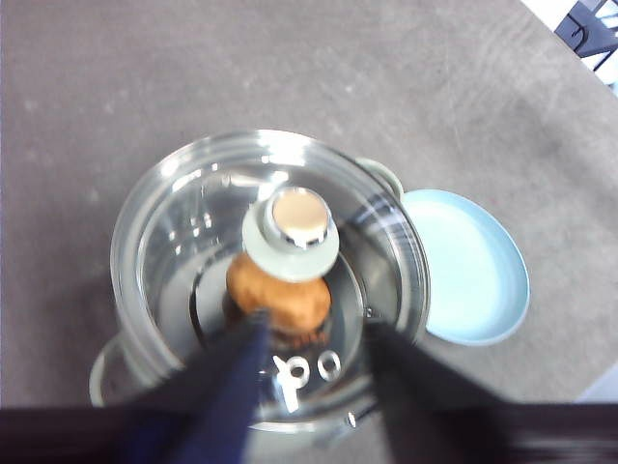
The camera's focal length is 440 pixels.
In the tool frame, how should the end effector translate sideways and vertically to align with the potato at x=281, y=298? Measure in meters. left 0.027 meters, then down 0.094 meters
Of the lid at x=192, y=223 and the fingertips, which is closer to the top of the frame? the lid at x=192, y=223
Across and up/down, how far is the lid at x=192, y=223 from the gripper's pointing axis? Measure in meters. left 0.104 meters, then down 0.051 meters
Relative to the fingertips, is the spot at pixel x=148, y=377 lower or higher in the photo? lower
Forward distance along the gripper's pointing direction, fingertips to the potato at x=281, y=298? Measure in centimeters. 18.4 centimeters
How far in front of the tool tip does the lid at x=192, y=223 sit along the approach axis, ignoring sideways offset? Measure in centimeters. 23.4 centimeters
